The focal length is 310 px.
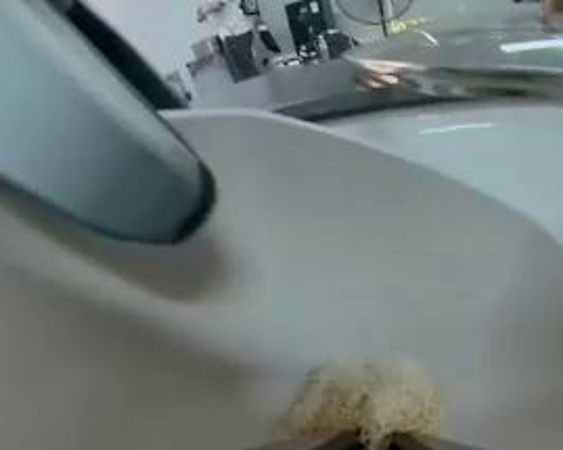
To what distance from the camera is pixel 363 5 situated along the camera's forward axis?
8.554 ft

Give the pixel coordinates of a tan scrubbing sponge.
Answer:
(363,407)

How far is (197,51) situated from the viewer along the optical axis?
3482 millimetres

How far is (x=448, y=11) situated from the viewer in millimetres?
2585

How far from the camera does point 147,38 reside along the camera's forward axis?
3757mm

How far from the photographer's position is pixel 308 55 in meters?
2.654

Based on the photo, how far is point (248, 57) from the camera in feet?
10.240

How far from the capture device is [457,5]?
2.514 m
